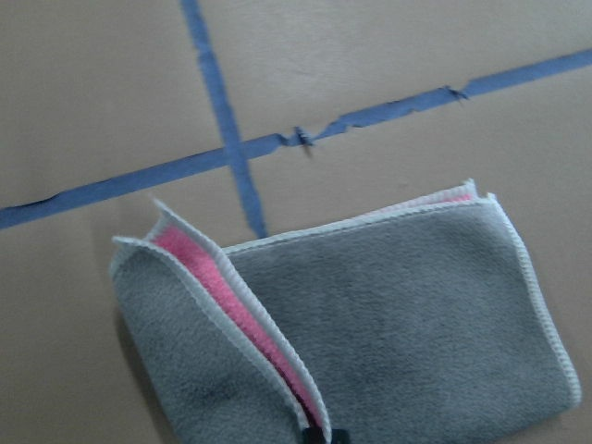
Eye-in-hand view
From where the picture was taken, the point at (13, 159) is about 21.6 centimetres away.
From where the picture was taken, the point at (504, 100) is about 25.4 centimetres away.
From where the picture was taken, the point at (41, 201) is about 21.4 centimetres away.
From the viewpoint, the point at (184, 144) is farther than the point at (257, 412) by approximately 4.4 centimetres.
The depth of the point at (507, 313) is 21.7 centimetres.
Relative to the camera, the point at (344, 216) sits at a depth of 22.9 centimetres.
